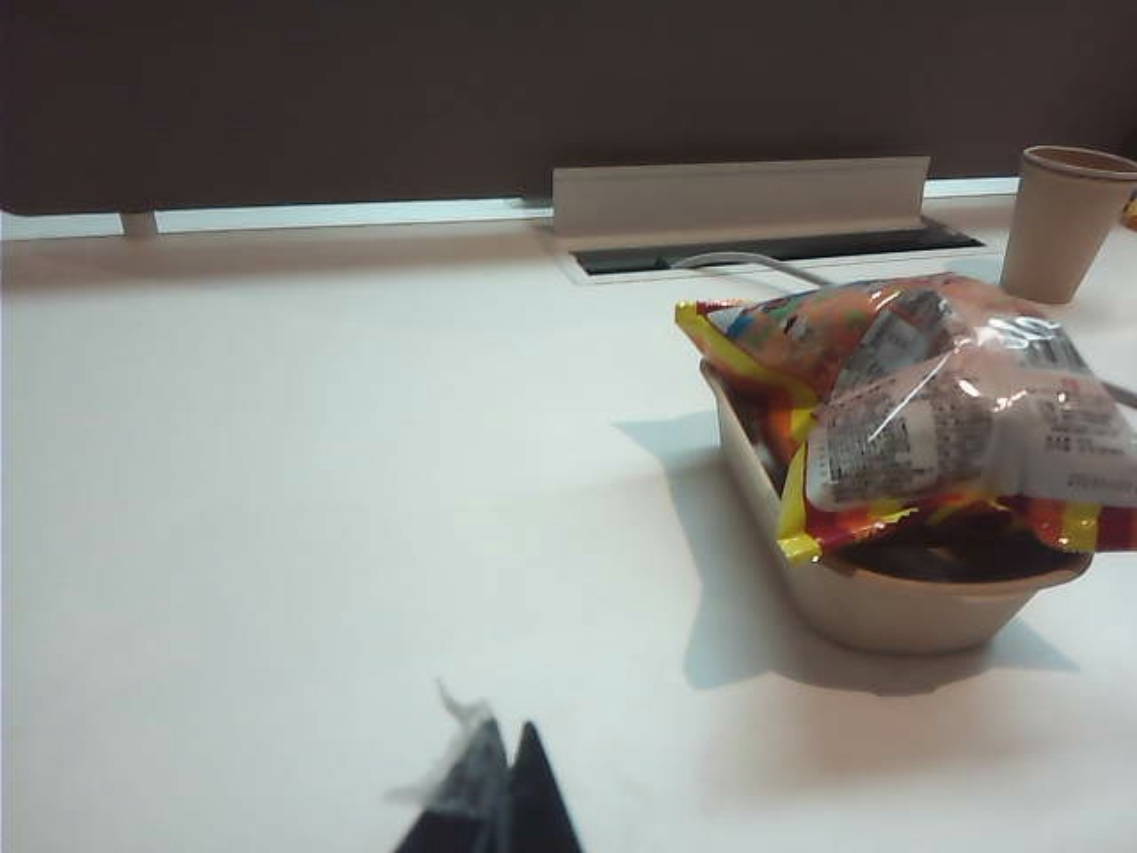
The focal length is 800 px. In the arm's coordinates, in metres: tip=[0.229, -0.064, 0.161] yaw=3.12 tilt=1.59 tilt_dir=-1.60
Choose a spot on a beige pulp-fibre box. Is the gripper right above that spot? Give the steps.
Beige pulp-fibre box: at (889, 606)
Going straight down, the gripper lands: below the picture
Offset right in the picture: about 0.112 m
Offset up in the picture: about 0.147 m
Picture right, in the arm's axes = (cos(yaw), sin(yaw)) = (cos(3.12), sin(3.12)) = (-1.000, 0.022)
Picture up, in the arm's axes = (-sin(yaw), cos(yaw)) = (-0.022, -1.000)
Move = offset right * picture right + offset up * picture up = 0.112 * (-1.000, 0.022) + 0.147 * (-0.022, -1.000) = (-0.115, -0.145) m
Goal = tip + move = (0.229, -0.064) + (-0.115, -0.145) = (0.114, -0.209) m
Length of the move = sqrt((-0.115)^2 + (-0.145)^2) = 0.185 m
Lined up (within 0.02 m)? 0.185 >= 0.02, so no
